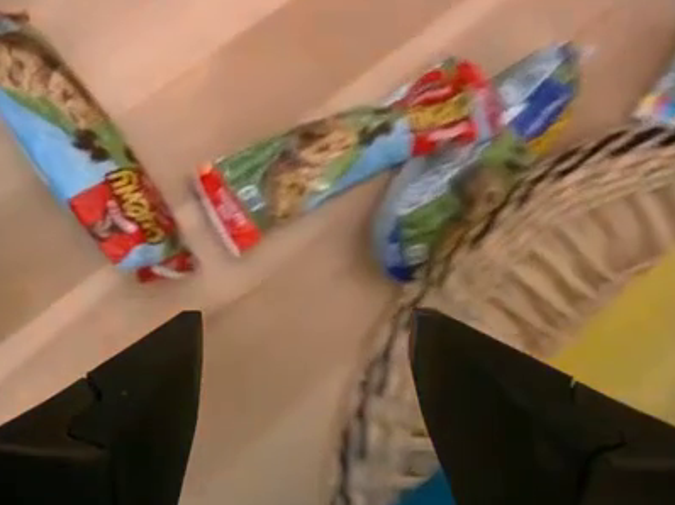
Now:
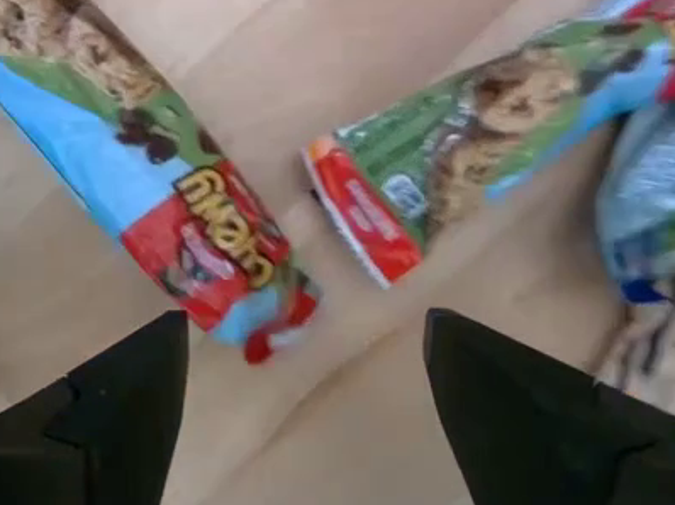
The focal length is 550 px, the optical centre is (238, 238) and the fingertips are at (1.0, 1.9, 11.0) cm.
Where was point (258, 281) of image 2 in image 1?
[152, 239]
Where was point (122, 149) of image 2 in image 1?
[75, 151]
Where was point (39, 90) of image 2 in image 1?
[27, 111]
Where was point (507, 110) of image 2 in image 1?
[316, 151]
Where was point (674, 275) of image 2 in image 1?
[422, 265]
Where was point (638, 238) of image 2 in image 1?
[392, 235]
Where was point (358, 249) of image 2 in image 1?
[222, 231]
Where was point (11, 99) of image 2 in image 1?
[8, 113]
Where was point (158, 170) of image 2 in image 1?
[96, 166]
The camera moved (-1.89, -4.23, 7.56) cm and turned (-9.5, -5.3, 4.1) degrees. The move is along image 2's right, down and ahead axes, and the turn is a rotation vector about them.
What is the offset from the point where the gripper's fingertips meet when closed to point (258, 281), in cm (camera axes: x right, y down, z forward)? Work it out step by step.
Match in image 1: (152, 239)
Lens distortion: small
With the camera's turn undone = (152, 239) rotated by (9.5, 5.3, -4.1) degrees = (200, 152)
Disparity in y = 152 − 281 = -129 px
Pixels from centre = 152 − 238 = -86 px
Depth = (focal length × move down − pixels from centre × move ahead) ÷ disparity = (550 × (-4.23) − (-86) × 7.56) ÷ (-129) = (-2326.5 − (-650.16)) ÷ (-129) = -1676.34 ÷ (-129) = 13.0 cm
Right of the camera = (x − centre x) × depth ÷ focal length = (258 − 238) × 13.0 ÷ 550 = 0.5 cm
Down from the camera = (y − centre y) × depth ÷ focal length = (281 − 238) × 13.0 ÷ 550 = 1.0 cm
Offset = (right, down, depth) − fingertips = (0.5, 1.0, 13.0) − (1.0, 1.9, 11.0) = (-0.5, -0.9, 2.0) cm
Between the fingers? no
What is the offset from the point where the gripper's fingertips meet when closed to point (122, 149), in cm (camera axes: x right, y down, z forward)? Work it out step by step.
Match in image 1: (75, 151)
Lens distortion: small
With the camera's turn undone = (75, 151) rotated by (9.5, 5.3, -4.1) degrees = (115, 68)
Disparity in y = 68 − 149 = -81 px
Pixels from centre = 68 − 238 = -170 px
Depth = (focal length × move down − pixels from centre × move ahead) ÷ disparity = (550 × (-4.23) − (-170) × 7.56) ÷ (-81) = (-2326.5 − (-1285.2)) ÷ (-81) = -1041.3 ÷ (-81) = 12.9 cm
Right of the camera = (x − centre x) × depth ÷ focal length = (122 − 238) × 12.9 ÷ 550 = -2.7 cm
Down from the camera = (y − centre y) × depth ÷ focal length = (149 − 238) × 12.9 ÷ 550 = -2.1 cm
Offset = (right, down, depth) − fingertips = (-2.7, -2.1, 12.9) − (1.0, 1.9, 11.0) = (-3.7, -4.0, 1.9) cm
Between the fingers? no
